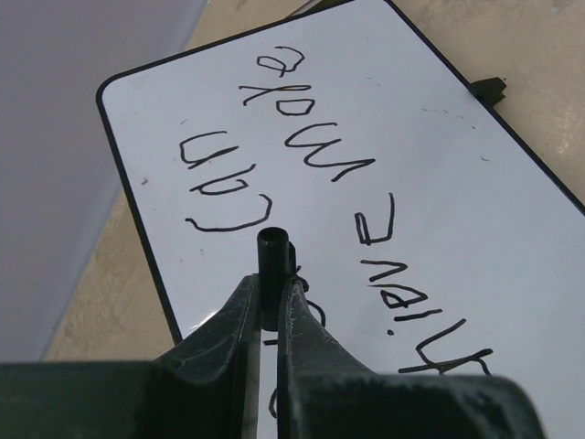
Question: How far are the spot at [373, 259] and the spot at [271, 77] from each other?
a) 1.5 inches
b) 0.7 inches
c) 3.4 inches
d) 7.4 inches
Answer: d

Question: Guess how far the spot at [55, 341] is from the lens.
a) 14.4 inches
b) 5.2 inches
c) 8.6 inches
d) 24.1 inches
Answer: d

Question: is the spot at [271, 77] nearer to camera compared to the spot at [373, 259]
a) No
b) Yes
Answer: a

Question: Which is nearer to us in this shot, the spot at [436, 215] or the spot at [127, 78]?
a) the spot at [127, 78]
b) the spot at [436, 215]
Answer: b

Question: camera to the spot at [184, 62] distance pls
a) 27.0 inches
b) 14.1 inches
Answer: b

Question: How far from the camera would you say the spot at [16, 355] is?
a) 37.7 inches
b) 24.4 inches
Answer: b

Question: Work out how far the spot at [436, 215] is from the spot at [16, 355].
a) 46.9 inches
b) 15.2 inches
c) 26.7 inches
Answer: c

